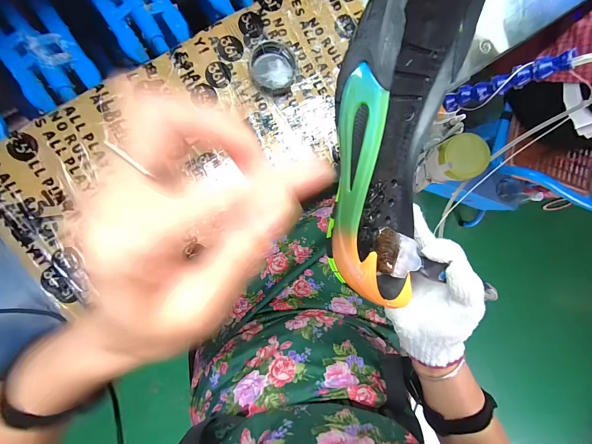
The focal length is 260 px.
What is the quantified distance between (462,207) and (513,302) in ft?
2.92

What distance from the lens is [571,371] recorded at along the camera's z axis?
1.41 metres

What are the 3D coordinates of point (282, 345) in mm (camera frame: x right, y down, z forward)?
(-18, 163, 347)

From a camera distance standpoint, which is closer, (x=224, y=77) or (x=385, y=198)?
(x=385, y=198)

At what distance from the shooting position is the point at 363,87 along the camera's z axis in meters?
0.15

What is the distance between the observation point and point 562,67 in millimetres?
283

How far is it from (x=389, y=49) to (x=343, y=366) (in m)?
0.33

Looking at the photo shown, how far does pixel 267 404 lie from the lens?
29.3 centimetres

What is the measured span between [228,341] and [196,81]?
0.37 m

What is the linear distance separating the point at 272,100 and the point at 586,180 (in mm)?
944

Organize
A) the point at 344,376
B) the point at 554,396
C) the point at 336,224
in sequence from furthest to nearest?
the point at 554,396, the point at 344,376, the point at 336,224

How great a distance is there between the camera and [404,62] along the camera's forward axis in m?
0.18

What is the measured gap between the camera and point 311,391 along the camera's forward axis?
0.30 metres

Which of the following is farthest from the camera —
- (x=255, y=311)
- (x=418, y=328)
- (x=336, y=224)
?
(x=255, y=311)

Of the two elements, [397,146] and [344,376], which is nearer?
[397,146]

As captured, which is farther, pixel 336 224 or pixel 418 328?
pixel 418 328

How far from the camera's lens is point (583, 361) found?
1.43 metres

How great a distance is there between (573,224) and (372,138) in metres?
1.94

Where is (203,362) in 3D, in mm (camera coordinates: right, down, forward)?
(-133, 203, 382)

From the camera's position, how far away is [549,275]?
1547mm

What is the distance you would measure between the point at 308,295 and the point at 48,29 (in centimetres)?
52.8

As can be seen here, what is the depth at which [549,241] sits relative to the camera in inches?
59.56

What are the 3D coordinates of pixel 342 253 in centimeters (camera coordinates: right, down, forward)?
(3.6, 2.4, 20.2)
